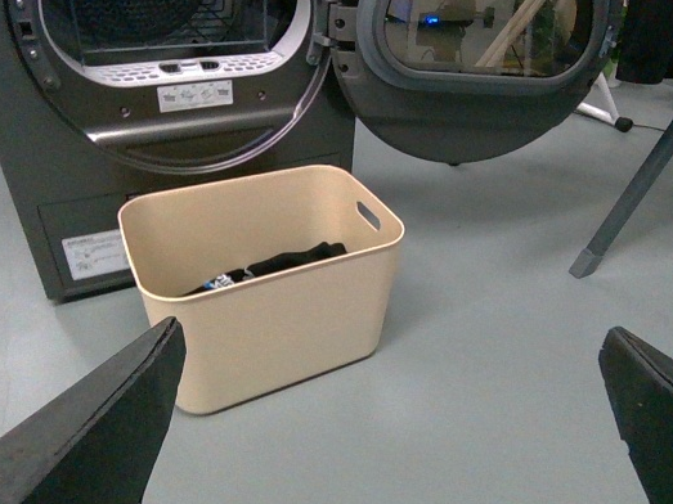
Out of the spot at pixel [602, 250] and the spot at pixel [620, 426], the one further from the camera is the spot at pixel [602, 250].
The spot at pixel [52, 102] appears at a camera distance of 738 millimetres.
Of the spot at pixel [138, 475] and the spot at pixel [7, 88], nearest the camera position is the spot at pixel [138, 475].
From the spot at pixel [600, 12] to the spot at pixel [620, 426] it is 1020 millimetres.
